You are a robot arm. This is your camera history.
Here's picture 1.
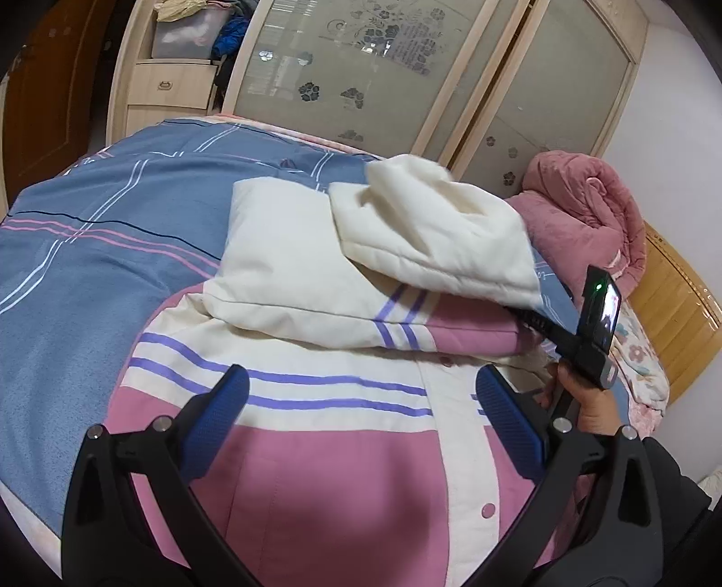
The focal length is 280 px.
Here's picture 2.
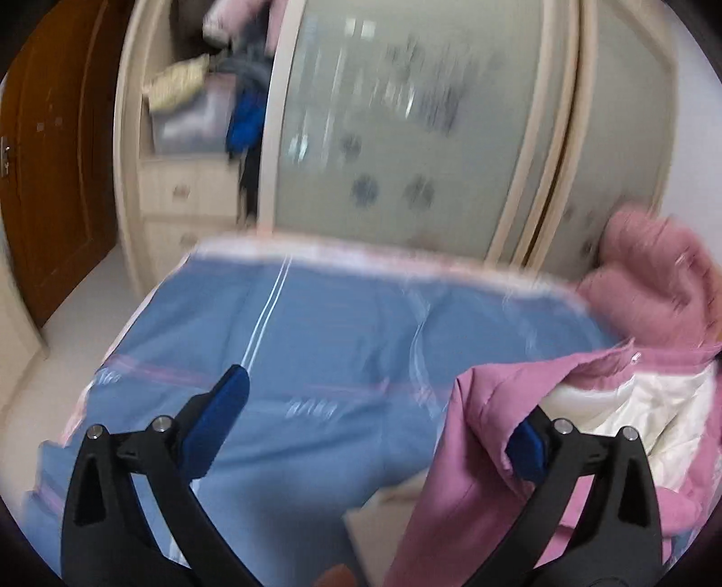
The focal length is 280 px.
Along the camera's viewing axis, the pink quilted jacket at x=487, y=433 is 8 cm out.
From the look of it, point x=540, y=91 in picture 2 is 61 cm from the camera.
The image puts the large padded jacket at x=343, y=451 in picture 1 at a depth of 16 cm.
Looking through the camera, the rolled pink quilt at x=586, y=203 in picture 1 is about 71 cm away.
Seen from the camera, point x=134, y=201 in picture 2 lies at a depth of 74 cm.
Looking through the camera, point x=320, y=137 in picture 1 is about 95 cm away.
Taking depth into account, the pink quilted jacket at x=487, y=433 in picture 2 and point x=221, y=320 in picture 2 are 47 cm apart.
